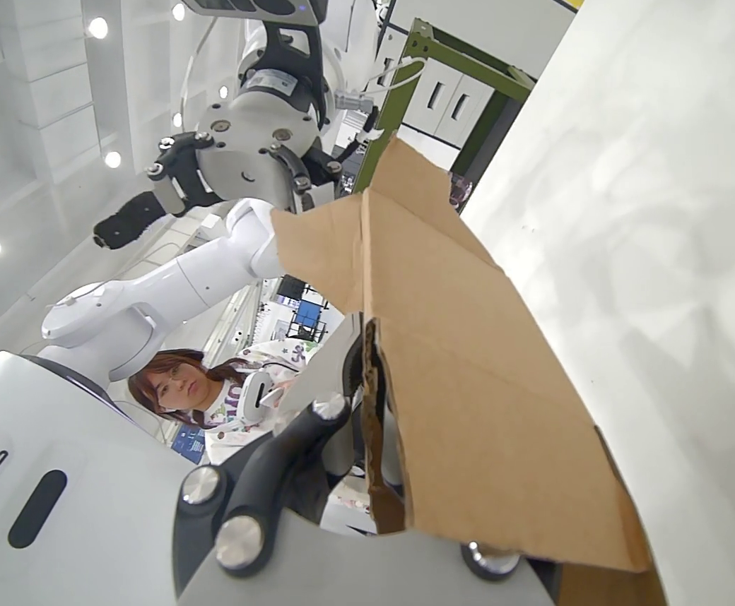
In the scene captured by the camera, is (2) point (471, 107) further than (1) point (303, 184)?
Yes

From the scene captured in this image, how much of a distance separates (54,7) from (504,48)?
4.799 m

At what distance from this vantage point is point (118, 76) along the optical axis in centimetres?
392.1

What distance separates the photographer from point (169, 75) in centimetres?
457.2

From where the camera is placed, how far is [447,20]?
111.0 cm

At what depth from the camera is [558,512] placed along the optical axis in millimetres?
66

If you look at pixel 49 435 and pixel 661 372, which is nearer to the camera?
pixel 661 372

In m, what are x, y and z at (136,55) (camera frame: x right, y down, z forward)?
(-2.821, -3.021, 3.997)

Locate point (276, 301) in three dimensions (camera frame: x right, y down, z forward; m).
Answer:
(-1.528, -0.065, 5.752)

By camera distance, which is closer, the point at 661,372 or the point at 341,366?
the point at 341,366

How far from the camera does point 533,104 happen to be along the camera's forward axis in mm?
415

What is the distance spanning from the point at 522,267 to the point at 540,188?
8.9 cm

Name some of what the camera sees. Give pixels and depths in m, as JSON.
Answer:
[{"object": "white table", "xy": [680, 234], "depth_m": 0.191}, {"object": "carton", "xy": [461, 389], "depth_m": 0.080}]

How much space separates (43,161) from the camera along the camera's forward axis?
3670mm

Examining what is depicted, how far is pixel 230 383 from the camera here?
3.380 feet

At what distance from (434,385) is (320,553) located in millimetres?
40

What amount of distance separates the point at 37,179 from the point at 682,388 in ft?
17.964

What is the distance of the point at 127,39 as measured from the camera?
12.435 ft
